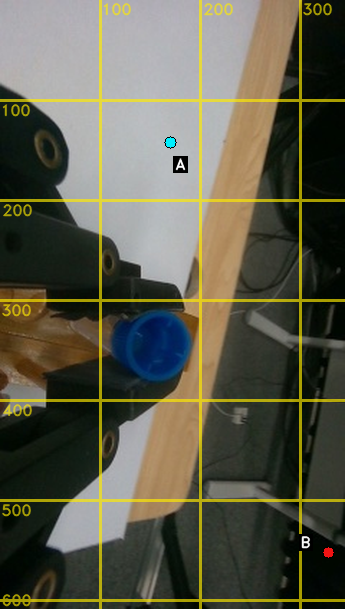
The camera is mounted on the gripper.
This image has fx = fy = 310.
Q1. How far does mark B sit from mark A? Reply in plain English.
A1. My estimate is 2.048 m.

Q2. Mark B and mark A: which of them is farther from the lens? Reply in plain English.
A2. I think mark B.

